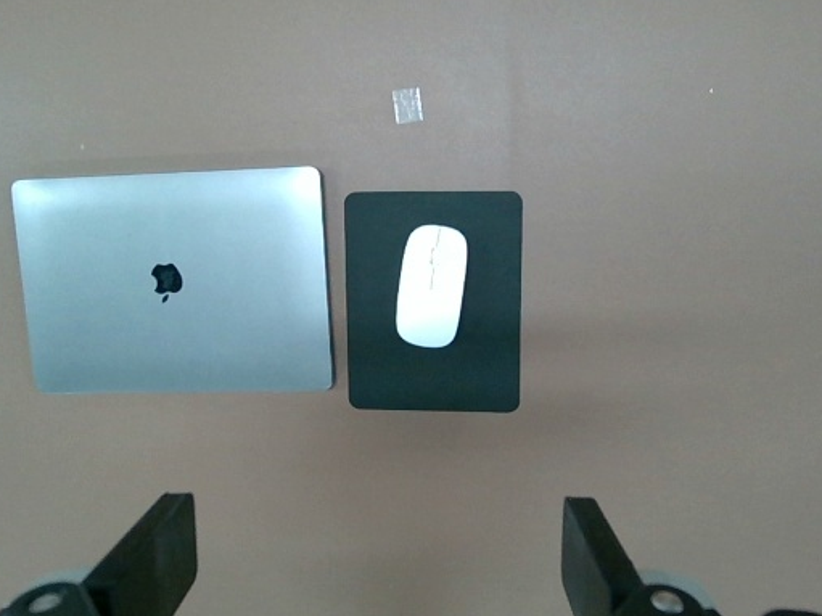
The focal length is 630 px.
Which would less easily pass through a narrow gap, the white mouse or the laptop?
the laptop

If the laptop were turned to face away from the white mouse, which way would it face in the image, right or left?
left

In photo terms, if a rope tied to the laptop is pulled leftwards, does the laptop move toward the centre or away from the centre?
away from the centre

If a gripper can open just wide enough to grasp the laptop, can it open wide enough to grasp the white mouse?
yes

